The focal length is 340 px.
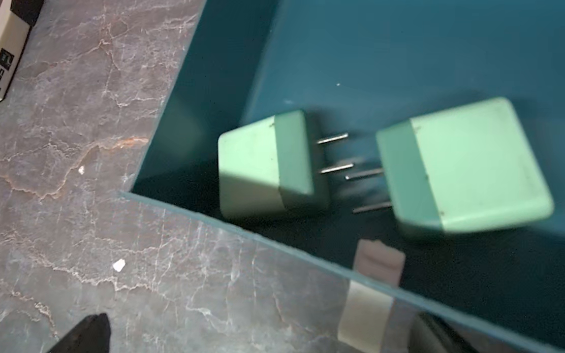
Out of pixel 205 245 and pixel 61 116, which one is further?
pixel 61 116

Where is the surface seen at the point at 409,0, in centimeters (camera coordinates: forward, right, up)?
(17.0, 6.3, 8.3)

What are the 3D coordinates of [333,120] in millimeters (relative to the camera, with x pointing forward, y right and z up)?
(170, 24, 26)

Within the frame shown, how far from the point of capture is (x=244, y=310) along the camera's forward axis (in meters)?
0.167

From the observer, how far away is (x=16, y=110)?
0.293 metres

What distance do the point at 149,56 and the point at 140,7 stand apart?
2.16 inches

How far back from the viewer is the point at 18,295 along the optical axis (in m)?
0.225

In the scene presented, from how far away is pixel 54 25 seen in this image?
0.312 m

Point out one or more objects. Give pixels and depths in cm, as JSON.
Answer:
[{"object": "extended bottom drawer", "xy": [211, 74], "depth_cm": 15.6}]

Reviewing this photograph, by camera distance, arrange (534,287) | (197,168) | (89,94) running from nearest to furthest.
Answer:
(534,287), (197,168), (89,94)

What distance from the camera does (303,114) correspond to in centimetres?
14.8

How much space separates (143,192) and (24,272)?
163mm

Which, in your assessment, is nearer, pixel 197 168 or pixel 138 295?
pixel 197 168

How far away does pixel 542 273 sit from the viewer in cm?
12.9

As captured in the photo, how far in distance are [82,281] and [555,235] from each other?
9.29 inches

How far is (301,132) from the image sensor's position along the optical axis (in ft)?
0.475

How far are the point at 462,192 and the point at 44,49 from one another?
14.47 inches

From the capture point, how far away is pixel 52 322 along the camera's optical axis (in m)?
0.208
